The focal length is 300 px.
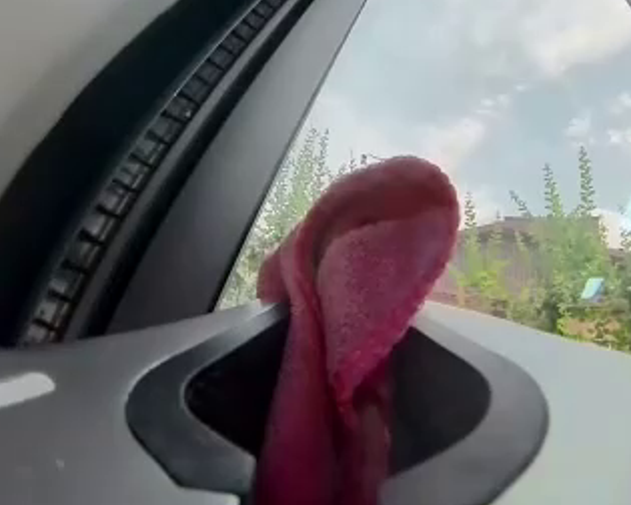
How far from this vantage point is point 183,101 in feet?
0.467

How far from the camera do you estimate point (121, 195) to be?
131 millimetres

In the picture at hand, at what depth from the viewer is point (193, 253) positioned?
0.537 ft

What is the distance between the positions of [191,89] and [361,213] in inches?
4.79

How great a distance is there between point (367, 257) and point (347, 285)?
0.010 meters

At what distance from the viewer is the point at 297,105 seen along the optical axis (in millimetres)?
203

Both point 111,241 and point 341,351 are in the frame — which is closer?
point 341,351

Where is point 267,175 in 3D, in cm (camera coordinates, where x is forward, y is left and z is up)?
(19.3, 3.2, 4.9)

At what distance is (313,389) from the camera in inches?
3.60

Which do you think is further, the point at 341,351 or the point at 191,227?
the point at 191,227

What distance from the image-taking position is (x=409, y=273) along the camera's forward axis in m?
0.082

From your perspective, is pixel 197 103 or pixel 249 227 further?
pixel 249 227

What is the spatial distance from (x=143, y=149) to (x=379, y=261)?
0.123 meters

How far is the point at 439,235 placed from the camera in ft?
0.257

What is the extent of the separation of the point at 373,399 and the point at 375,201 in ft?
0.201

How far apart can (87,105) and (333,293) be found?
0.166m

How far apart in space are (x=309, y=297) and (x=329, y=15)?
24.5 cm

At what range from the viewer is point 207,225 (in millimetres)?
167

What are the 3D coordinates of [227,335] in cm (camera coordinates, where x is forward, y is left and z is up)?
(8.3, 2.3, -2.3)

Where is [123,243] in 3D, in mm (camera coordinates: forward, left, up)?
(135, 89, 0)

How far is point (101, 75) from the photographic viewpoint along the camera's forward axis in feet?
0.453
